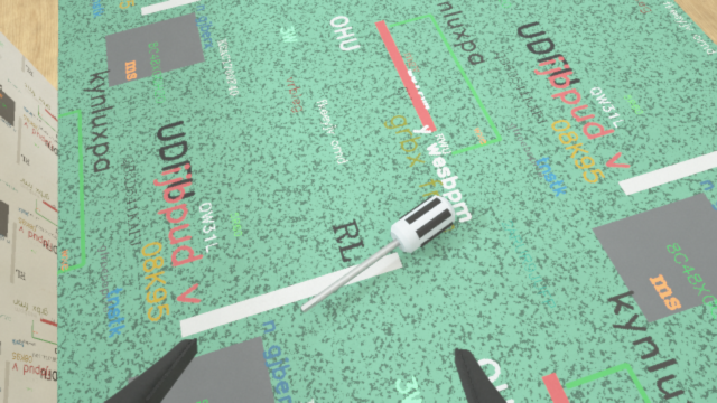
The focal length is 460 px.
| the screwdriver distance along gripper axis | 14.8 cm |
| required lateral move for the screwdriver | Right |
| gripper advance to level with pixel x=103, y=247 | 17.2 cm |
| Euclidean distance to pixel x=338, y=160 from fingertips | 21.2 cm |
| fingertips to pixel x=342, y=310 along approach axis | 14.1 cm |
